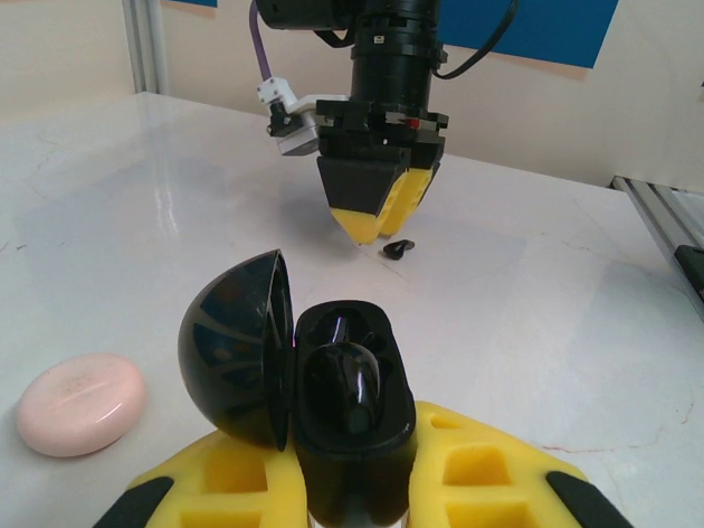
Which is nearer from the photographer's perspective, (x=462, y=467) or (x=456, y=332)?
(x=462, y=467)

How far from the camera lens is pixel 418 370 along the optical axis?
250 millimetres

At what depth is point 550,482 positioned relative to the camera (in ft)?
0.193

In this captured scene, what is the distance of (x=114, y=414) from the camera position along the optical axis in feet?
0.604

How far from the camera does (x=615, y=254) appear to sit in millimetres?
399

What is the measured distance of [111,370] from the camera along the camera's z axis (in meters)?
0.199

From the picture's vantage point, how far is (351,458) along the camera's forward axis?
0.062 metres

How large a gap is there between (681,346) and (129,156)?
0.520 metres

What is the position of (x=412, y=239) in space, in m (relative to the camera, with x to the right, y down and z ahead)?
(0.052, -0.021, 0.378)

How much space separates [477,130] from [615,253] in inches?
11.36

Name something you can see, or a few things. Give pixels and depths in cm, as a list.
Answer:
- black charging case [355, 444]: 6.4 cm
- closed pale pink case [82, 402]: 18.3 cm

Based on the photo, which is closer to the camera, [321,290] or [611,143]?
[321,290]

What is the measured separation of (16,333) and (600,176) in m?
0.660

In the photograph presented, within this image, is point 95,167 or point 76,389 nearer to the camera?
point 76,389

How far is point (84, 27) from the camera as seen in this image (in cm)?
60.3

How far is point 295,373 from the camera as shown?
0.253 ft

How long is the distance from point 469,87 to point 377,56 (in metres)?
0.353

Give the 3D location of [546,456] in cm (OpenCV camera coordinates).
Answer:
(2.9, 2.9, 6.5)
